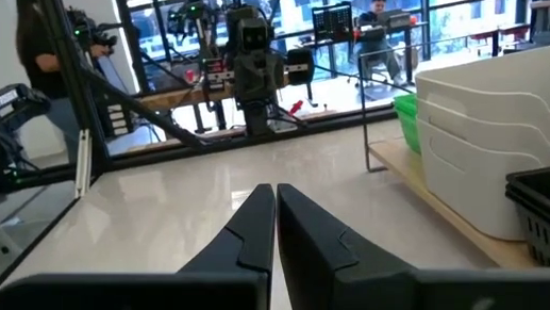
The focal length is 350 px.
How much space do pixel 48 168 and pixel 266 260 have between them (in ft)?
2.748

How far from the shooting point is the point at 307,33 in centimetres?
313.7

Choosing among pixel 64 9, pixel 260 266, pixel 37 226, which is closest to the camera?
pixel 260 266

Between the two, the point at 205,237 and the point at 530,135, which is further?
the point at 205,237

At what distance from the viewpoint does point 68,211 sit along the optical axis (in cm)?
58.5

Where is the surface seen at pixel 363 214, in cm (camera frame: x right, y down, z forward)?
(11.0, 7.5, 44.9)

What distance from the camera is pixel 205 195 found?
1.859 ft

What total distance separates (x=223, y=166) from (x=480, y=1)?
11.720 ft

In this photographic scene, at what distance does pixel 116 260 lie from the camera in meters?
0.429

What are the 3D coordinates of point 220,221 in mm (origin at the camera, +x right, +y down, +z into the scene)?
(-76, 92, 484)

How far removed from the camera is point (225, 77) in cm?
58.2

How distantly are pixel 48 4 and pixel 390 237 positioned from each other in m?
0.733

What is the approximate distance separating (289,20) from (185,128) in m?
2.596

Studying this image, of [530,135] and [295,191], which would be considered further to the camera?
[530,135]

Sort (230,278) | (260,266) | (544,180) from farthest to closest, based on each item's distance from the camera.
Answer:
1. (544,180)
2. (260,266)
3. (230,278)

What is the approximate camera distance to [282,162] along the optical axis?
25.36 inches

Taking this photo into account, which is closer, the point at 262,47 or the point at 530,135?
the point at 530,135

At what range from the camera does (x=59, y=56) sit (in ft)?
2.215

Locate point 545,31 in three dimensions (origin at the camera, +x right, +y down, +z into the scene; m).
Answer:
(2.388, -1.096, 3.224)

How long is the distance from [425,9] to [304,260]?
12.126 feet

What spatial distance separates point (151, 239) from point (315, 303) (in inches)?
17.17

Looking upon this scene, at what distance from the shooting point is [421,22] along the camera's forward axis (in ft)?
10.526

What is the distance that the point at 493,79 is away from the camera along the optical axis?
1.237ft
